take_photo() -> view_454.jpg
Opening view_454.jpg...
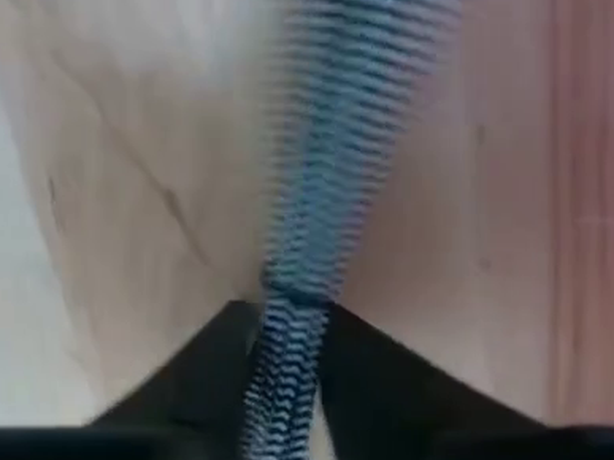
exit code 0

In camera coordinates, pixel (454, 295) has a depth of 9.6 centimetres.
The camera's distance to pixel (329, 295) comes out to 9.3 centimetres.
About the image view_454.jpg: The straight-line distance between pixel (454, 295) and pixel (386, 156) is 2.9 centimetres.
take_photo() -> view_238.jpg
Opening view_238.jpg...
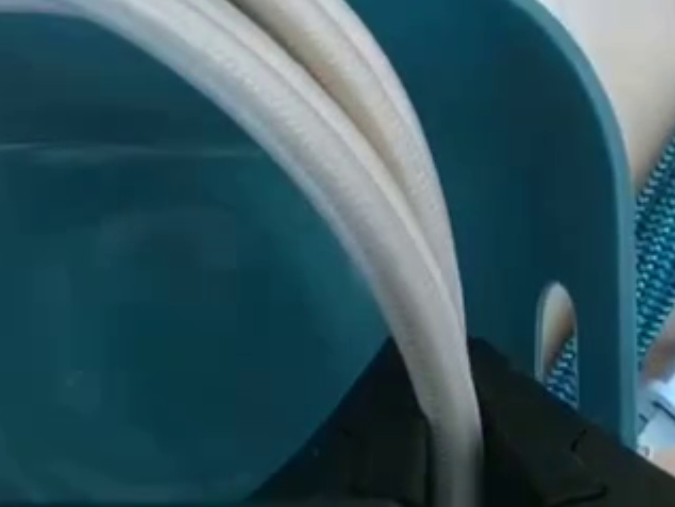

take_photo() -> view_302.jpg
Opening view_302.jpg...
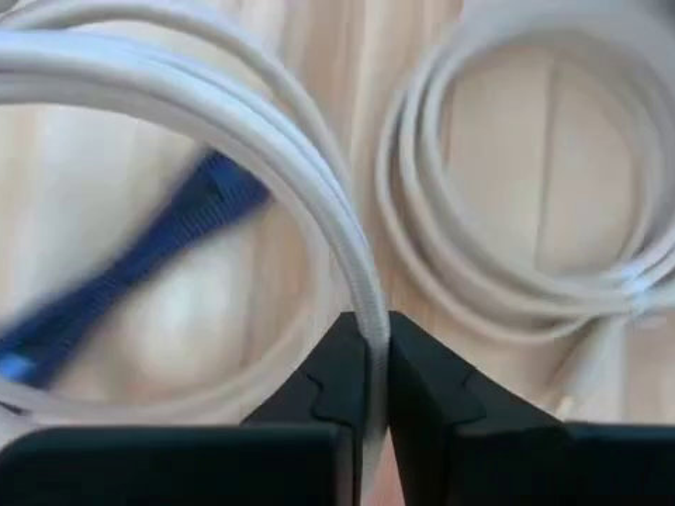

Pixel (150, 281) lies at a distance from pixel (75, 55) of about 11.8 centimetres.
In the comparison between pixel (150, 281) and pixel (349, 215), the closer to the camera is pixel (349, 215).
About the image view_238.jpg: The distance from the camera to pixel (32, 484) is 18.2 centimetres.
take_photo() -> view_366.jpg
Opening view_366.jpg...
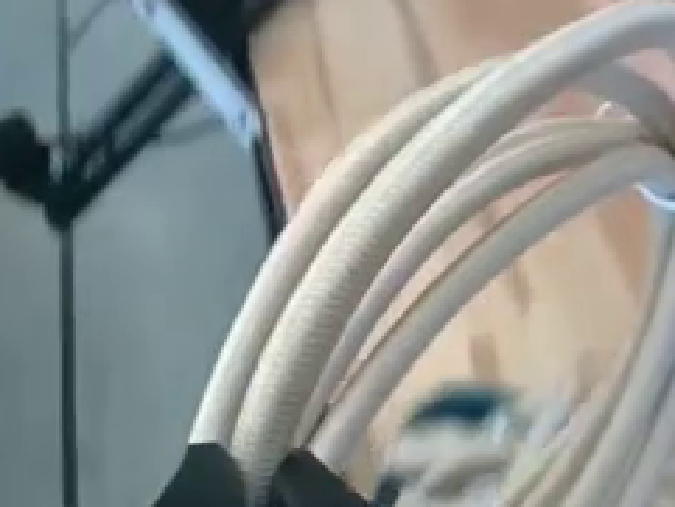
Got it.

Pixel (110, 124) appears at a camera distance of 88.3 centimetres.
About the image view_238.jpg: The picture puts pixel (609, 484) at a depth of 6.1 centimetres.
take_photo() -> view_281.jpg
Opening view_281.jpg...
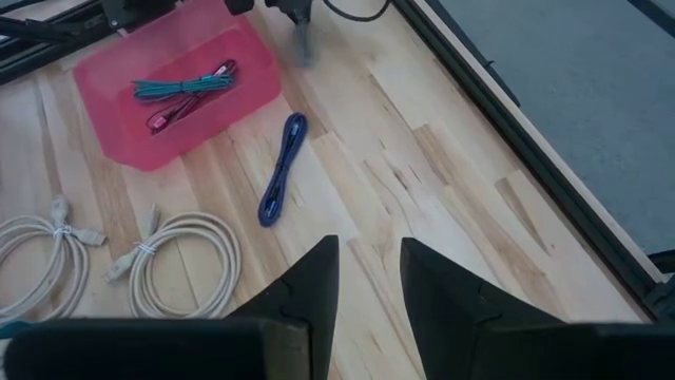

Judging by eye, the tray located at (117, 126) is 49.3 centimetres from the camera.
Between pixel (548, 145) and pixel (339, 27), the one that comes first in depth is pixel (548, 145).
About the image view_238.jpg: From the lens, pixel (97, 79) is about 14.8 centimetres away.
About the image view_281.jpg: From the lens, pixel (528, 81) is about 148.3 centimetres away.
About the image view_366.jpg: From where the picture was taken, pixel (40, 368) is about 261.5 centimetres away.
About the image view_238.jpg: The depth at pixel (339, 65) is 7.7 centimetres.
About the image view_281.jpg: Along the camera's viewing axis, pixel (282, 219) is 45.2 centimetres out.
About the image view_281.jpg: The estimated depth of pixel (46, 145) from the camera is 53.3 centimetres.
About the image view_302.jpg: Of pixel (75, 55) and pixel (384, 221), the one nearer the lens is pixel (75, 55).
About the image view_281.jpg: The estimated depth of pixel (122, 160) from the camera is 45.4 centimetres.
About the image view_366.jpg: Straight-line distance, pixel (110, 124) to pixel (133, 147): 4.1 centimetres.
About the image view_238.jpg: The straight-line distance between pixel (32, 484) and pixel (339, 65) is 15.3 centimetres.
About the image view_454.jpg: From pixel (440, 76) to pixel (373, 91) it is 1.0 centimetres.
